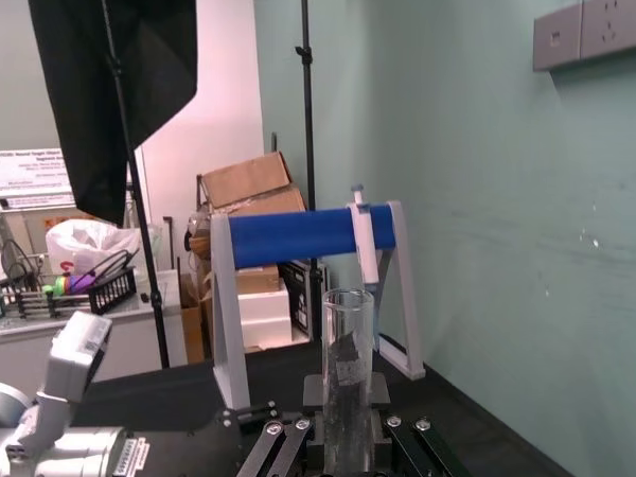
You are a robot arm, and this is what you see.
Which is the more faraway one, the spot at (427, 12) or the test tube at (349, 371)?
the spot at (427, 12)
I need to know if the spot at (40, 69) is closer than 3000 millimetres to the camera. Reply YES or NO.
YES
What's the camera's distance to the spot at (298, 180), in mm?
2100 millimetres
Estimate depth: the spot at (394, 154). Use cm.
123.1 centimetres
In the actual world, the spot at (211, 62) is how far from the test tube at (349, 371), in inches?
106.1 inches
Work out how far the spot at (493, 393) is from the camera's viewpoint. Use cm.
95.7 centimetres
